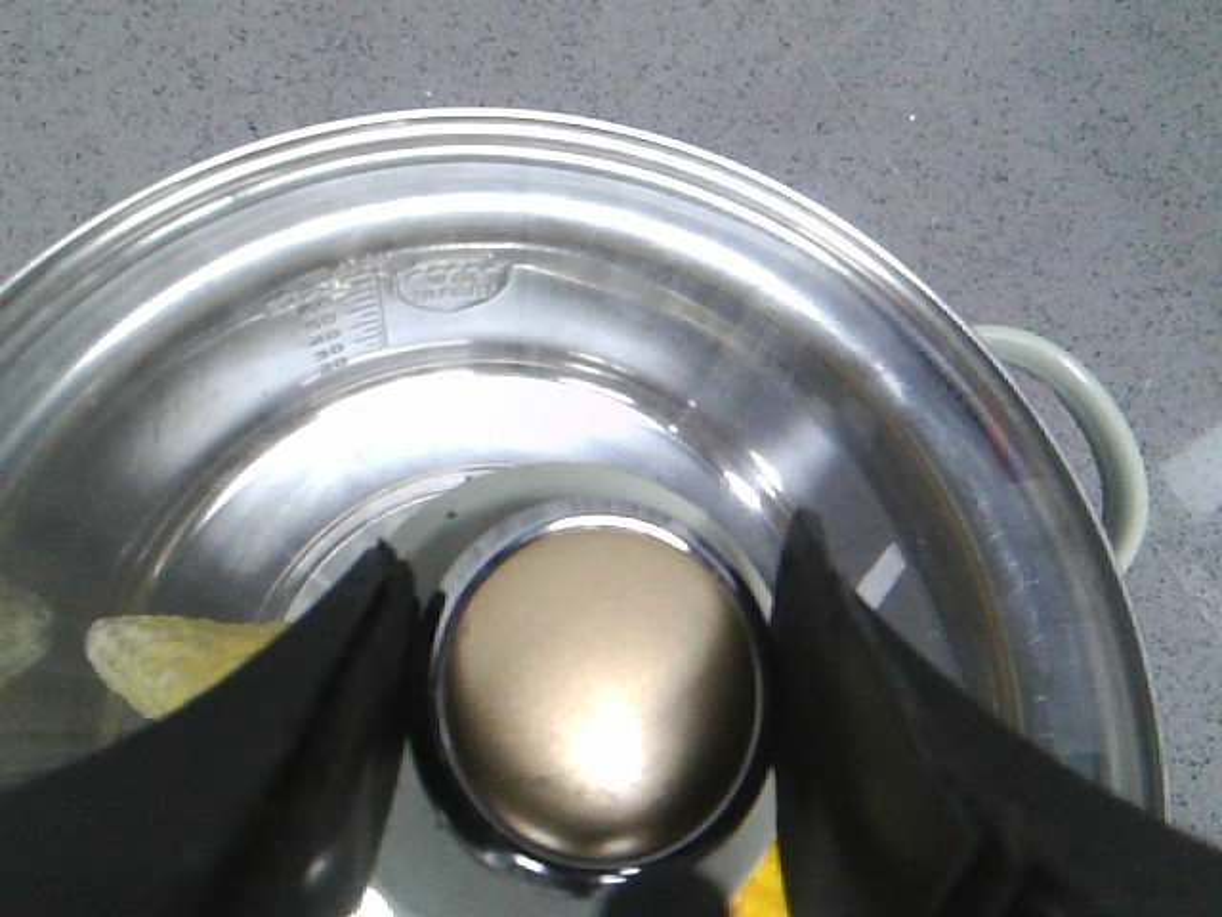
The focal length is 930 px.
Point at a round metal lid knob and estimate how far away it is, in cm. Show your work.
Location: (596, 694)
Opposite edges: (597, 530), (597, 868)
Apparent size = 868 - 530 = 338 px
True size ≈ 3.6 cm
Depth = focal length · true size / apparent size = 930 · 3.6 / 338 = 9.9 cm
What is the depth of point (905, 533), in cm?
21.4
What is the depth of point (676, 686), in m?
0.105
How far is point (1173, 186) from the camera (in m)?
0.415
